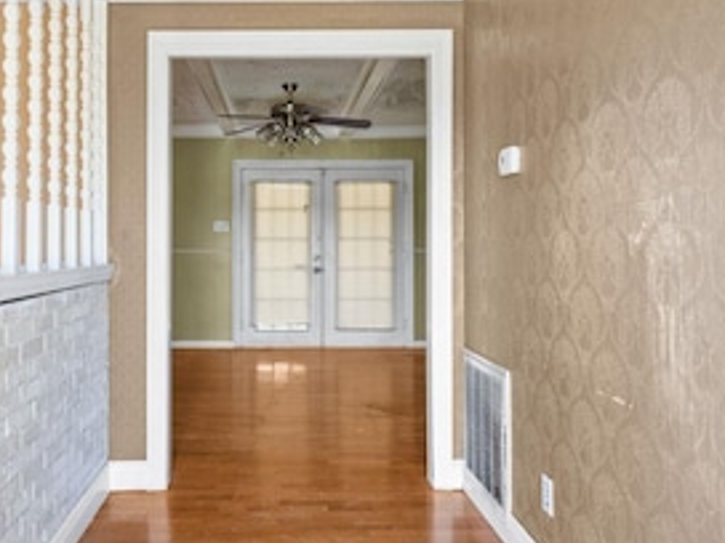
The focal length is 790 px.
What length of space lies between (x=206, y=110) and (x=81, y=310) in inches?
186

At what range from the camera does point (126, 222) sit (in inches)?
146

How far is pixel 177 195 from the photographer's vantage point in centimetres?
881

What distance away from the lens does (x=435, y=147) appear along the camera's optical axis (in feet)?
12.6

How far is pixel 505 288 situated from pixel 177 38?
1.94m

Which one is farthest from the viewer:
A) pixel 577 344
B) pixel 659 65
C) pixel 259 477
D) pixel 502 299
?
pixel 259 477

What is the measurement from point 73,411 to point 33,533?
2.03 ft

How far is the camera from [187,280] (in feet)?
29.3

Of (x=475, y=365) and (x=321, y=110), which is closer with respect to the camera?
(x=475, y=365)

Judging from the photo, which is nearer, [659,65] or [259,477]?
[659,65]

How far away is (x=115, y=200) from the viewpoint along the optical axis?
3.70 metres

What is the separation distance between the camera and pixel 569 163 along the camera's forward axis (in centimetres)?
245

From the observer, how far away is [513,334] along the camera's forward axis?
120 inches

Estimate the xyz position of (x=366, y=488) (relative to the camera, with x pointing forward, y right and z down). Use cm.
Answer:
(380, 0, 102)

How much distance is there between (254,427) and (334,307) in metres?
4.09

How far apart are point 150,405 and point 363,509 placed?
3.62 feet

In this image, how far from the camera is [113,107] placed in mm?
3675

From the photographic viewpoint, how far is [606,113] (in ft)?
7.06

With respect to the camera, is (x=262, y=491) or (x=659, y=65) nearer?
(x=659, y=65)

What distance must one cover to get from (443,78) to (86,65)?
1.66m

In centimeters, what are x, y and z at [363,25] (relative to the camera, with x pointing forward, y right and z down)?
(379, -1, -119)

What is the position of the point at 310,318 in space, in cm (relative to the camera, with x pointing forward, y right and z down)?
(905, -63, 52)

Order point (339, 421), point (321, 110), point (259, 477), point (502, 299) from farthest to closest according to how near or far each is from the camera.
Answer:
point (321, 110) → point (339, 421) → point (259, 477) → point (502, 299)
